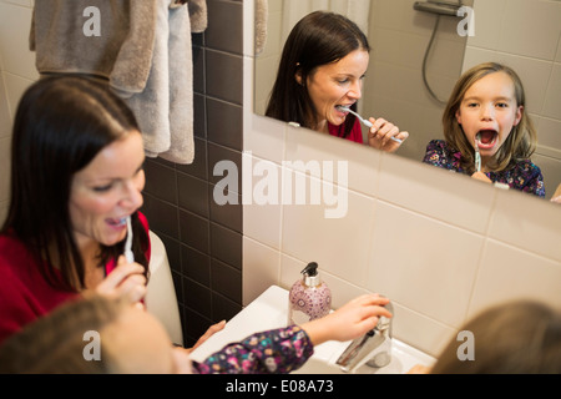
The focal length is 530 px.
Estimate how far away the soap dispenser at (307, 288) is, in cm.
105.7
